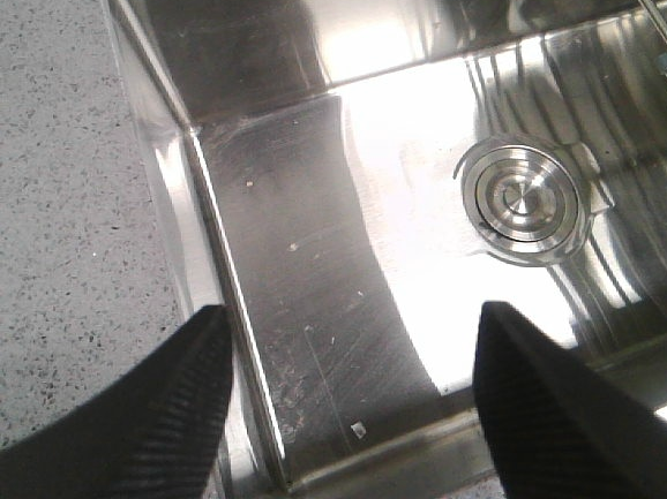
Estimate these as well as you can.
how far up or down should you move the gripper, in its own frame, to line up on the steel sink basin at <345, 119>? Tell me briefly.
Move 5.8 cm down.
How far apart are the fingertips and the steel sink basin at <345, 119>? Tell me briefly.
That's about 42.9 cm.
